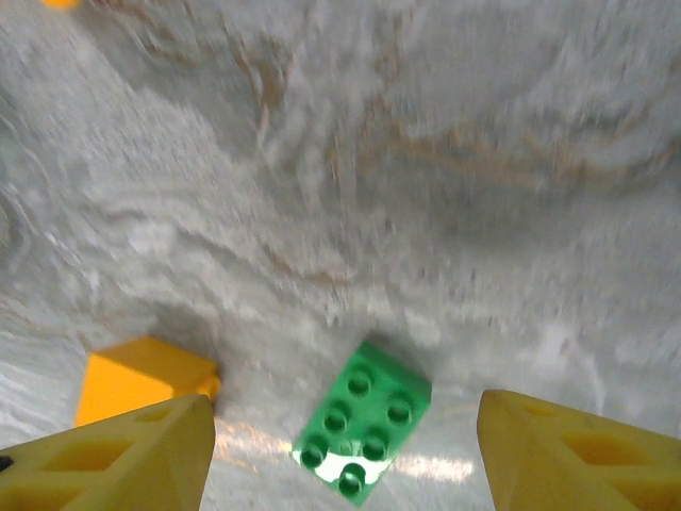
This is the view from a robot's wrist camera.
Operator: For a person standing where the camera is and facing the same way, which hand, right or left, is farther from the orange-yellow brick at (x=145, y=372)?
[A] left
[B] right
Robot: B
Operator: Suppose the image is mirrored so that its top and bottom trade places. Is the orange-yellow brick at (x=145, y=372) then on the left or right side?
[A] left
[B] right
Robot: A
